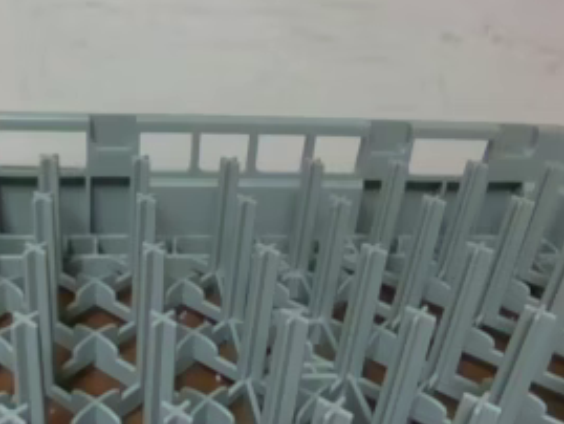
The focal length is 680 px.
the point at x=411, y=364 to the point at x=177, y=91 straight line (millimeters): 356
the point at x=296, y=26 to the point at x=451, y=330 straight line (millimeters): 304
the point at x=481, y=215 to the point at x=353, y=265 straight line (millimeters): 123
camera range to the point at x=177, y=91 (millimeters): 583
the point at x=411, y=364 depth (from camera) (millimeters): 305
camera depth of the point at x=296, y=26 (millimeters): 579
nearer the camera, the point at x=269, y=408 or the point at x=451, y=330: point at x=269, y=408
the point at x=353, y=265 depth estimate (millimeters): 452
